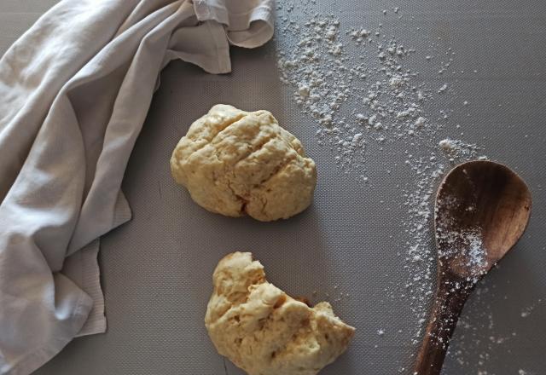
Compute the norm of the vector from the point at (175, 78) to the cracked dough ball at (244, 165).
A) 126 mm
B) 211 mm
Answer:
A
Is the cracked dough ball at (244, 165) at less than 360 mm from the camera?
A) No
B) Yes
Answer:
A
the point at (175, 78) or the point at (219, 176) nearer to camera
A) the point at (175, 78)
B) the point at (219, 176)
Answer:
B
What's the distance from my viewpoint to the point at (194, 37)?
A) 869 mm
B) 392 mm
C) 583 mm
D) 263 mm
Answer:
C
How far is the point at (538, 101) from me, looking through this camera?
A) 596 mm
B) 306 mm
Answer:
A
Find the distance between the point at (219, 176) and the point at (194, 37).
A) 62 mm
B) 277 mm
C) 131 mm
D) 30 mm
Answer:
C
